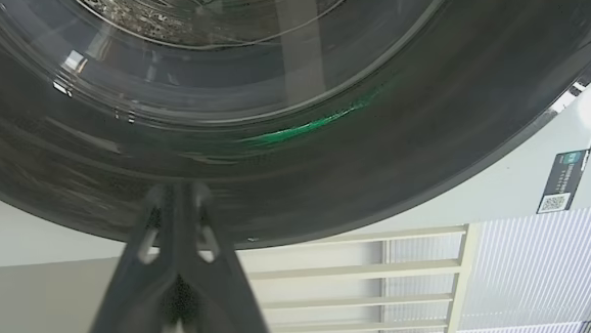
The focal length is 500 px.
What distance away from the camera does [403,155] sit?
345 mm

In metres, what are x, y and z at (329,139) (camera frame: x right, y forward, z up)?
(0.022, 0.345, 0.018)

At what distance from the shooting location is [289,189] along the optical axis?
1.179ft

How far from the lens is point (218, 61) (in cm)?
34.8

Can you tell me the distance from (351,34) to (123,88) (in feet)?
0.519

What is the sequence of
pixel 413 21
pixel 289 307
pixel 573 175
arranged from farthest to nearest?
1. pixel 289 307
2. pixel 573 175
3. pixel 413 21

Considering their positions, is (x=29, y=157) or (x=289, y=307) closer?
(x=29, y=157)

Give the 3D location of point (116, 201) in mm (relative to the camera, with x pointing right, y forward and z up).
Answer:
(-127, 345, -27)

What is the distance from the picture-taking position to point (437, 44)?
30.8cm

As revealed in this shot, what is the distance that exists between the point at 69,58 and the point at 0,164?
8.6cm

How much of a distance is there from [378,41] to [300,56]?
0.051 metres

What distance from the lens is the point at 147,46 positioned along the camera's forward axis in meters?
0.343

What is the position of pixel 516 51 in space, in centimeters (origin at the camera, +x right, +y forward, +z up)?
(12.0, 30.4, 6.4)

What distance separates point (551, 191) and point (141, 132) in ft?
1.043

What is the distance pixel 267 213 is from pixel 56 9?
0.206 metres

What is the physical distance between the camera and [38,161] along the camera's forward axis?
0.315 metres

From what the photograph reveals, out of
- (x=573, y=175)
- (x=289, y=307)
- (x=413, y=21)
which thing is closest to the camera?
(x=413, y=21)

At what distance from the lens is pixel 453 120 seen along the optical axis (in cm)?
33.0

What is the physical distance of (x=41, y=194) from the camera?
12.85 inches

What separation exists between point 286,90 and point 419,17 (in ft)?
0.302

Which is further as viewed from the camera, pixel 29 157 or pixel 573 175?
pixel 573 175

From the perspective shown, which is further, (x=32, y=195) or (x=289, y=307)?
(x=289, y=307)

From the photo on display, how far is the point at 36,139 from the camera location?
0.309 m
